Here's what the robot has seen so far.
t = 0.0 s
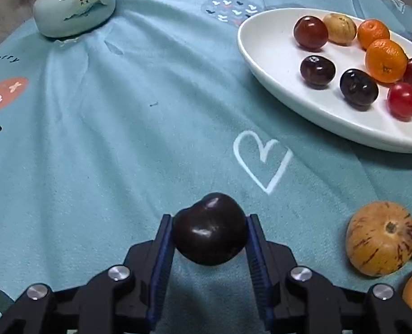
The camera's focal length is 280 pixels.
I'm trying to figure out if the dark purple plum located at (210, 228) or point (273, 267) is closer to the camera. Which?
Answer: The nearer one is point (273, 267).
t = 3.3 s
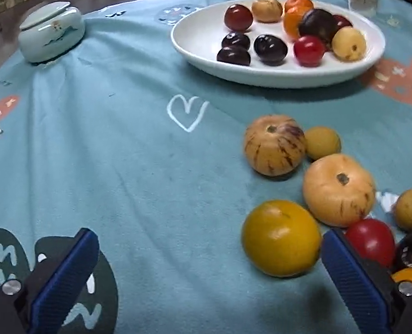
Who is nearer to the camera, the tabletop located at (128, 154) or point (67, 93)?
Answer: The tabletop located at (128, 154) is closest.
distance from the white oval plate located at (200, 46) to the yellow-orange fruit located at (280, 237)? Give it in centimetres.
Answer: Roughly 26.5 cm in a straight line.
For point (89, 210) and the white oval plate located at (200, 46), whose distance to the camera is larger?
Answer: The white oval plate located at (200, 46) is further away.
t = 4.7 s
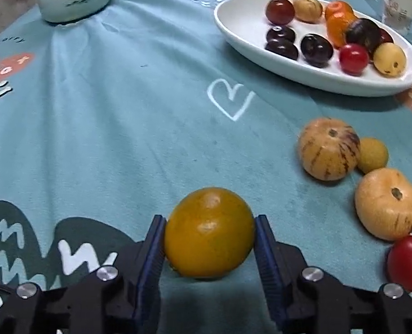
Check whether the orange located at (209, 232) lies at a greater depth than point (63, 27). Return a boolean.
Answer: false
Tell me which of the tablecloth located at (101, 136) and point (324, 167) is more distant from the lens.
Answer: the tablecloth located at (101, 136)
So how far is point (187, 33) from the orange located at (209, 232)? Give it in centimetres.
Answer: About 26.7 cm.
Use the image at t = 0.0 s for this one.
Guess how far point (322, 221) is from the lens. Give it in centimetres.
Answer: The depth is 15.2 cm.
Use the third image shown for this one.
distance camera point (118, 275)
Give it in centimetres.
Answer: Around 7.8 cm.
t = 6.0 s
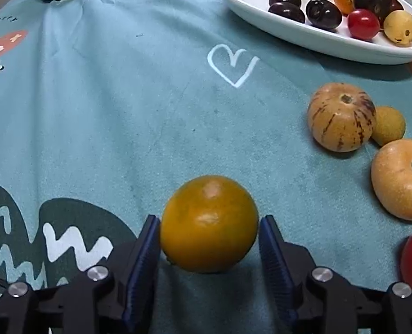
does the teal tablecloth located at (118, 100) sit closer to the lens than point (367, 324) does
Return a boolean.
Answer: false
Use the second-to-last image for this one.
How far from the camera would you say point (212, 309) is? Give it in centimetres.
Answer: Close to 12.0 cm.
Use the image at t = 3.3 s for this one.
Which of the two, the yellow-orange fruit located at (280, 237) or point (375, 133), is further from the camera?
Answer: Point (375, 133) sits farther back.
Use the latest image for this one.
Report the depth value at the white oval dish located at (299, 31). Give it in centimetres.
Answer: 17.7 cm, roughly.
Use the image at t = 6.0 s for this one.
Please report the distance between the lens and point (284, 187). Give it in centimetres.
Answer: Estimated at 14.0 cm.
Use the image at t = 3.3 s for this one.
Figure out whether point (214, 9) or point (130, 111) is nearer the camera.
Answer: Point (130, 111) is nearer the lens.
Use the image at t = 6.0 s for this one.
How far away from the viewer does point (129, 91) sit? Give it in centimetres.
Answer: Its depth is about 18.5 cm.
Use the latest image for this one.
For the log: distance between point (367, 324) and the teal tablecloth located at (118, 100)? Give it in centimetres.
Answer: Close to 18.5 cm.
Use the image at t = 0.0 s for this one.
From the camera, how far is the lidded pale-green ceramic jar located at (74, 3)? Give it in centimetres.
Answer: About 30.7 cm from the camera.
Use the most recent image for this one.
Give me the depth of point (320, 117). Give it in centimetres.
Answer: Depth: 13.7 cm.
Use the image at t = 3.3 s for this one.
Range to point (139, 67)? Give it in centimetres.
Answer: That's 31.4 cm.
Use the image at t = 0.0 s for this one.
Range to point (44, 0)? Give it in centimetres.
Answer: 30.1 cm or so.
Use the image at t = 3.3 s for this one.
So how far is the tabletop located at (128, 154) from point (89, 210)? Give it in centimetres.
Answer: Just about 5.8 cm.
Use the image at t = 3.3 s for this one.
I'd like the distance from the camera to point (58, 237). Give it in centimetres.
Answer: The depth is 16.8 cm.
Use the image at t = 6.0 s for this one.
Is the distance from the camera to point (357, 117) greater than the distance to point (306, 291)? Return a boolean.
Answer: true
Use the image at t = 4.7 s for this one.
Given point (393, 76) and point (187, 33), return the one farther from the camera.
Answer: Point (187, 33) is the more distant one.
